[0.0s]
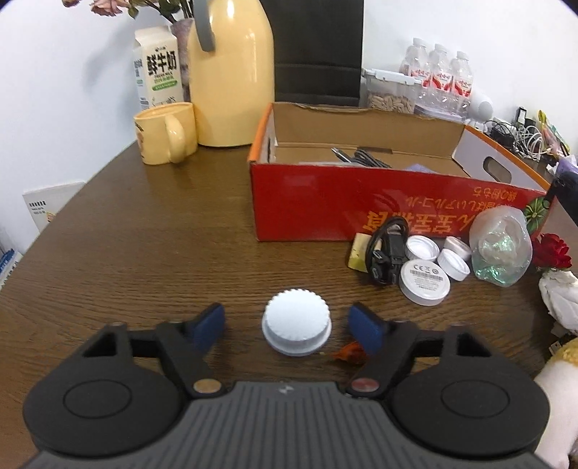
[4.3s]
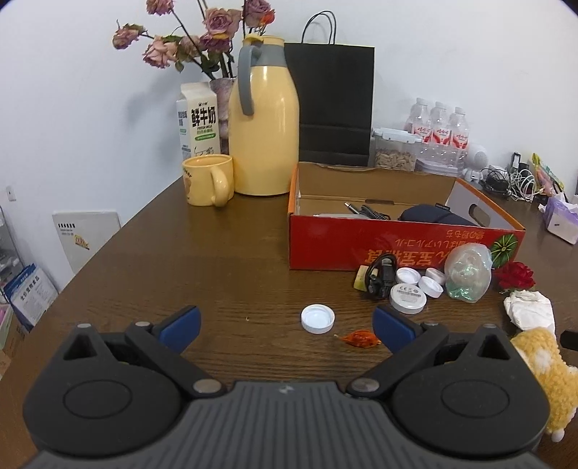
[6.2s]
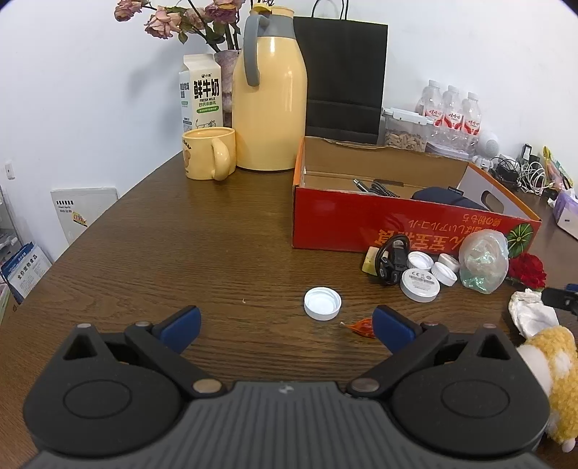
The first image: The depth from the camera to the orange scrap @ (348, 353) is 13.7 cm.
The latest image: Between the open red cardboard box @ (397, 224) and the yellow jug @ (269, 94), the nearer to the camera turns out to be the open red cardboard box.
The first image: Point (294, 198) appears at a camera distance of 19.3 cm.
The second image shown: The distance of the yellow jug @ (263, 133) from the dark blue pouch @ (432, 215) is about 31.5 cm.
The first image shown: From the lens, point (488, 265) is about 17.3 cm away.
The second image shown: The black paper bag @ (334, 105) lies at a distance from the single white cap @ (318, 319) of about 50.0 cm.
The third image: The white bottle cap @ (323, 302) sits 21.5 cm from the camera.
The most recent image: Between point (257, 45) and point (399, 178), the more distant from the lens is point (399, 178).
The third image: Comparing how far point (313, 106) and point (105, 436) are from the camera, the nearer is point (105, 436).
